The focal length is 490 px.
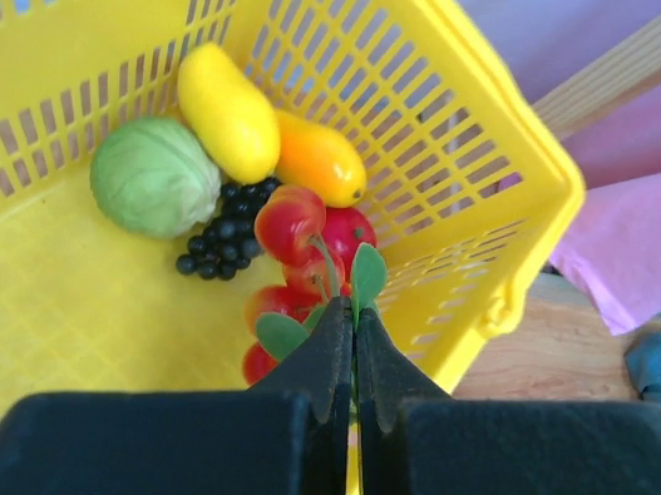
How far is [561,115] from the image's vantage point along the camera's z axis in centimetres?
43.6

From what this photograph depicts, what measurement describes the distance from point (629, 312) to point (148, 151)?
1.278 ft

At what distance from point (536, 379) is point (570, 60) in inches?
14.77

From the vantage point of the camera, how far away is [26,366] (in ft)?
1.232

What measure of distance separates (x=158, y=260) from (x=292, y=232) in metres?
0.286

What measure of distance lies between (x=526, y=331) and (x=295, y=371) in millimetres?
573

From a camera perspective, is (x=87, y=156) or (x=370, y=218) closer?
(x=87, y=156)

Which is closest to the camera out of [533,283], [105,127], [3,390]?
[3,390]

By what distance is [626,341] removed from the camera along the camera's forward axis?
2.206 ft

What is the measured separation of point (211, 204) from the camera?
1.359 ft

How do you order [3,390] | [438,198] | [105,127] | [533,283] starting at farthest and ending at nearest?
[533,283], [438,198], [105,127], [3,390]

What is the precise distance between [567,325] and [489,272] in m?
0.395

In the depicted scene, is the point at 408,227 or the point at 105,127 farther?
the point at 408,227

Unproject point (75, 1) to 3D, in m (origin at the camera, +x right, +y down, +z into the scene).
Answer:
(-0.144, -0.139, 0.284)

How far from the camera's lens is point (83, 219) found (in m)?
0.422

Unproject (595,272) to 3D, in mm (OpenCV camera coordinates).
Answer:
(210, 20, 376)

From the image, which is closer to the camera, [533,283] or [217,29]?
[217,29]

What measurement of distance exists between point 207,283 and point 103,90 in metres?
0.179

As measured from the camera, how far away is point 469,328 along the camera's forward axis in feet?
0.886

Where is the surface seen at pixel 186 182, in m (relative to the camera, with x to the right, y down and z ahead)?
(-0.111, -0.050, 0.383)

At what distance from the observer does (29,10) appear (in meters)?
0.267

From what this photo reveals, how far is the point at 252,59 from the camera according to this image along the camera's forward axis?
0.456 meters

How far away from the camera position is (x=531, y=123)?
0.335 meters
